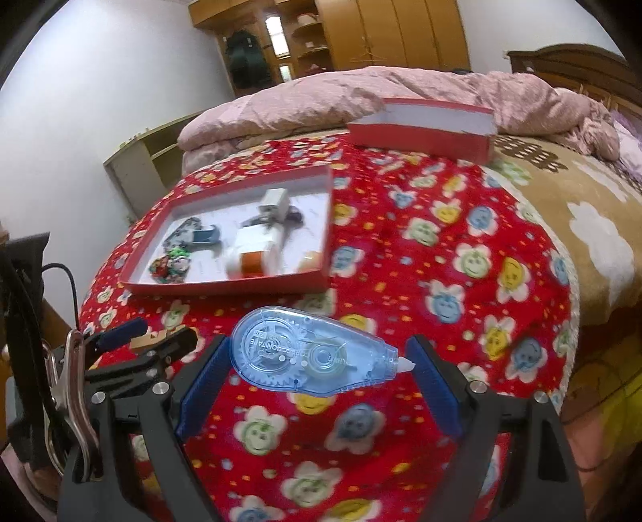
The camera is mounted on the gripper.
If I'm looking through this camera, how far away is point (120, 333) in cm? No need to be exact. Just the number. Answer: 17
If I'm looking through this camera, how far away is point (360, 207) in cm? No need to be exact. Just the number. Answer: 28
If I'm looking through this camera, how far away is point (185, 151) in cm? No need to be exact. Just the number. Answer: 87
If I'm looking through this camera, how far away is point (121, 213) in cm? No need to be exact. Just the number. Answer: 123
